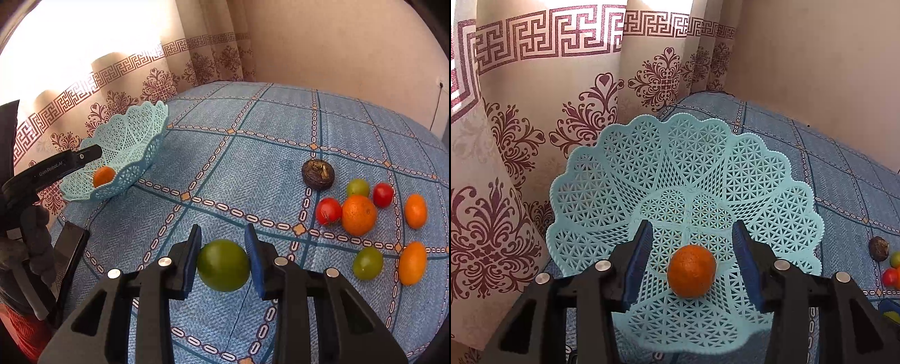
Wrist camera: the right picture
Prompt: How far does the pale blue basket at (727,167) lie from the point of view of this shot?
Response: roughly 23.4 cm

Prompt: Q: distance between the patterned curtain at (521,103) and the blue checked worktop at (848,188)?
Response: roughly 49.8 cm

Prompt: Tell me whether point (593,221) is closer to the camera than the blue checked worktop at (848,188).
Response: yes

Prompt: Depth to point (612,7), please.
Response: roughly 13.6 cm

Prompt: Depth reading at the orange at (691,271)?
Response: roughly 12.7 cm

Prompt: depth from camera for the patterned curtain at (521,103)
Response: roughly 17.6 cm

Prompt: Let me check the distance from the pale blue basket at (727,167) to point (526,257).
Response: roughly 22.6 cm

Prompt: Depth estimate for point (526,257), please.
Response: roughly 14.0 cm

